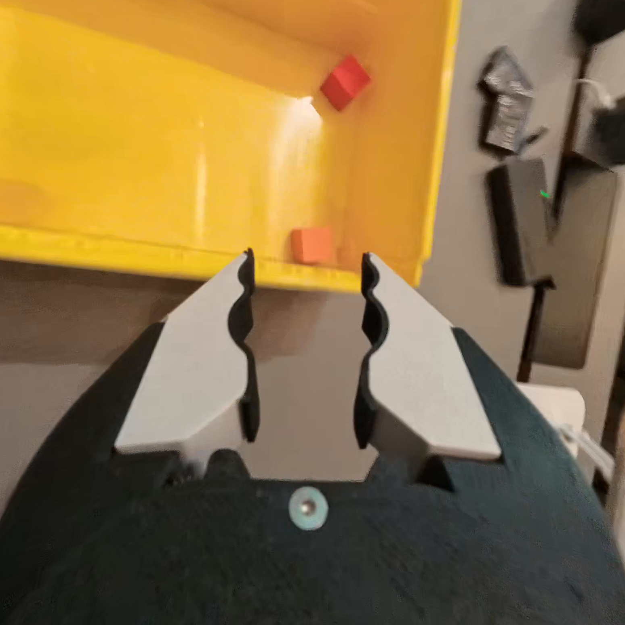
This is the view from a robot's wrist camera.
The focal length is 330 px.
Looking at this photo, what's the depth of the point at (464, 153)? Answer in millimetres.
322

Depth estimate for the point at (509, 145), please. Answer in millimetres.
323

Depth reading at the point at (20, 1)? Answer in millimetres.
188

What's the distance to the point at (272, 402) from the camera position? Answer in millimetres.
289

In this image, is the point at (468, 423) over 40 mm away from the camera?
yep

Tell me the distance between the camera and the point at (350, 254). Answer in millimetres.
272

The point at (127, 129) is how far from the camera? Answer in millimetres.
219

